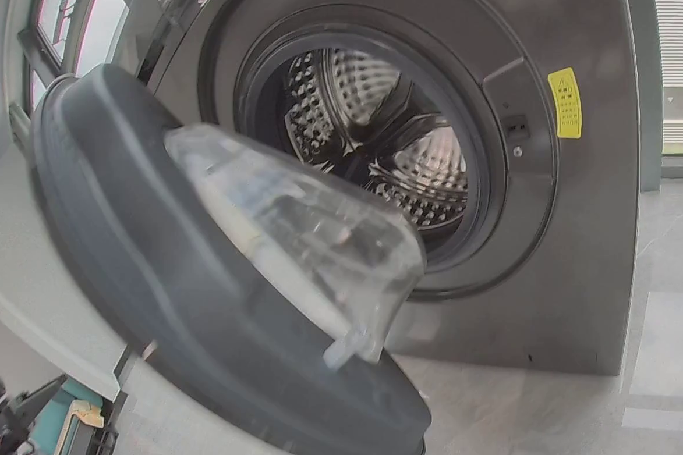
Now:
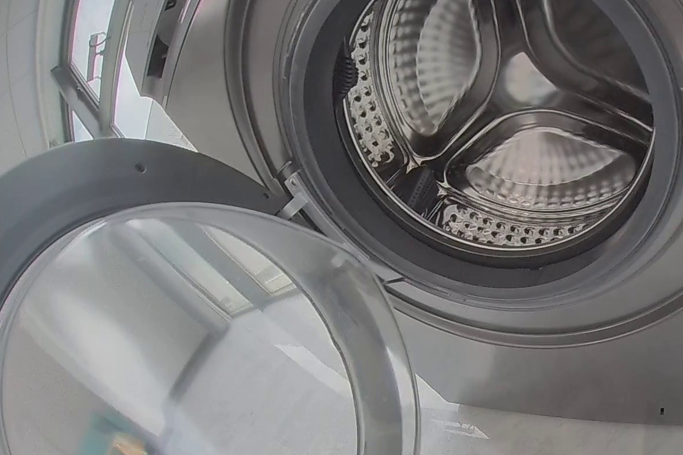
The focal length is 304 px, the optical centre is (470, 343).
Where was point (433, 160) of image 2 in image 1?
[366, 145]
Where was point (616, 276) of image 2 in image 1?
[464, 251]
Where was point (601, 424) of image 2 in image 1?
[492, 369]
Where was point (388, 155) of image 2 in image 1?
[327, 141]
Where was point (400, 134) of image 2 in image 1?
[340, 123]
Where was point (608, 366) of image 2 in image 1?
[478, 318]
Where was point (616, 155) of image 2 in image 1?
hidden
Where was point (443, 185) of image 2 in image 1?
[375, 166]
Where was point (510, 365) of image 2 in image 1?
[411, 316]
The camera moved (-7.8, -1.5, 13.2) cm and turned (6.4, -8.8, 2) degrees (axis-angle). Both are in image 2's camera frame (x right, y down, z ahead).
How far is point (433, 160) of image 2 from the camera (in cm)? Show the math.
Match in image 1: (366, 145)
Lens distortion: too large to triangulate
Estimated depth ≈ 50.5 cm
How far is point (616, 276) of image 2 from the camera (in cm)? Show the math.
Match in image 1: (464, 251)
Lens distortion: too large to triangulate
Estimated depth ≈ 23.8 cm
